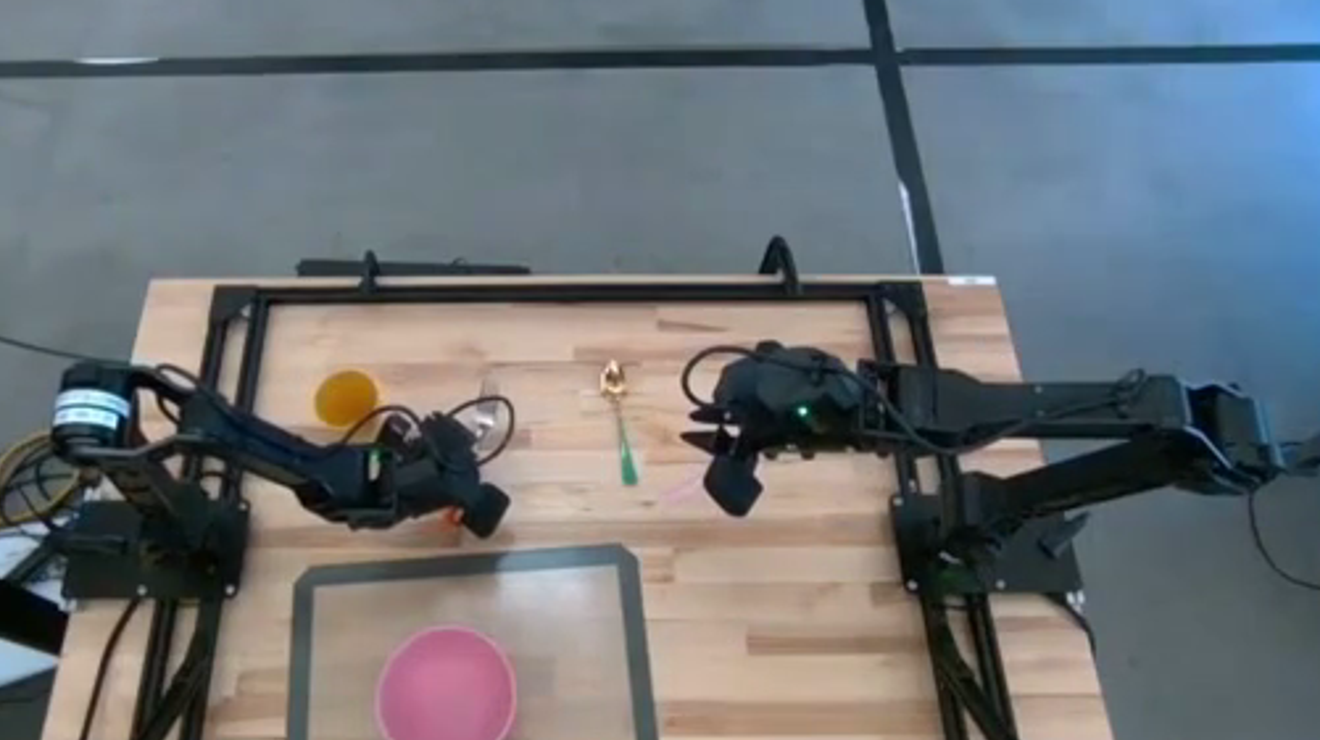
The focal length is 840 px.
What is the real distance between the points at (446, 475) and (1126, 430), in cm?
60.2
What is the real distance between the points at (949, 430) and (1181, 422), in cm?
16.9
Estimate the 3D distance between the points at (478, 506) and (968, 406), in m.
0.51
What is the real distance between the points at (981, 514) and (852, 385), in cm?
27.2
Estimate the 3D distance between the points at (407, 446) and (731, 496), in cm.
38.9
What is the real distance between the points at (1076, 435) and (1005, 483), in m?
0.19
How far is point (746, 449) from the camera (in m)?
0.85
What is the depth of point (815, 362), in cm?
73.1
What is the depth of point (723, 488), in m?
0.81
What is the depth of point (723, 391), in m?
0.81
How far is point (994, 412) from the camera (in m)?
0.71
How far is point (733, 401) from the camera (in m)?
0.79
